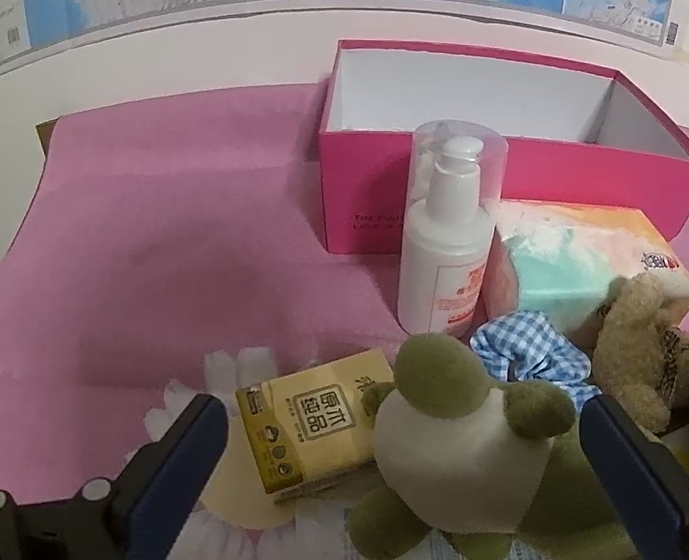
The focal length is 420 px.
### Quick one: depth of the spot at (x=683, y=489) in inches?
It's roughly 2.1 inches from the lens.

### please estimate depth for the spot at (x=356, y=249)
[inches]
The depth is 11.2 inches.

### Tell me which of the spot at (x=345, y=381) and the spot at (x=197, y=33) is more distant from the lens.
The spot at (x=197, y=33) is further.

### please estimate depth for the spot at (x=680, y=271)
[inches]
7.4 inches.

